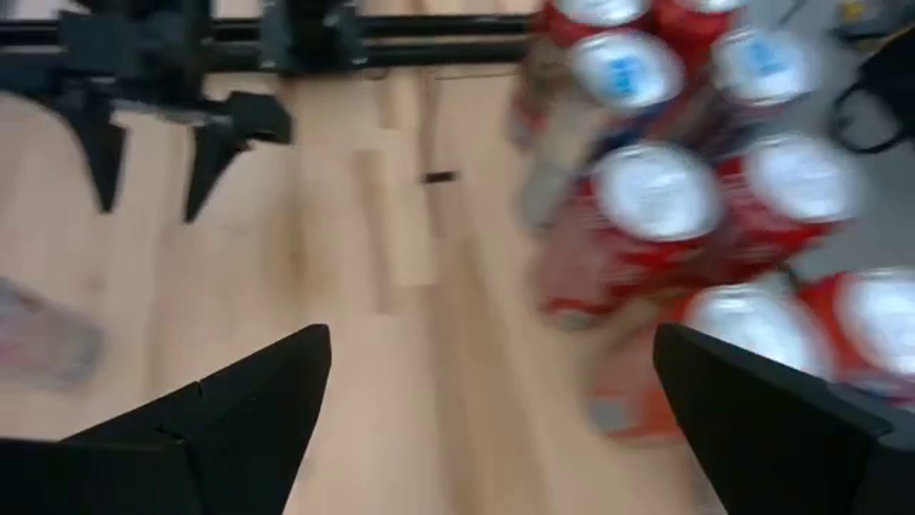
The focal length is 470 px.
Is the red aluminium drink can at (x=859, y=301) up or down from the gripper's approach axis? It's down.
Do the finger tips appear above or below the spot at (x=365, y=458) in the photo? In the photo, the finger tips are above the spot at (x=365, y=458).
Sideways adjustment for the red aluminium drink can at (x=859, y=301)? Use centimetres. 17.2 centimetres to the right, more or less.
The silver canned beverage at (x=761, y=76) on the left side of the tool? no
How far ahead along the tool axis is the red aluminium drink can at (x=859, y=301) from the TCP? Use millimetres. 92 millimetres or so.
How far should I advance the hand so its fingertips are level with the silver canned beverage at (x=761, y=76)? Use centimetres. 17.8 centimetres along the approach axis.
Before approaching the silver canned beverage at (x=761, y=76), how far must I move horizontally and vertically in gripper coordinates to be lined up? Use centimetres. The gripper should go 15.8 centimetres to the right and 6.1 centimetres up.
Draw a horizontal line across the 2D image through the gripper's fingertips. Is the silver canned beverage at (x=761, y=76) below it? No.
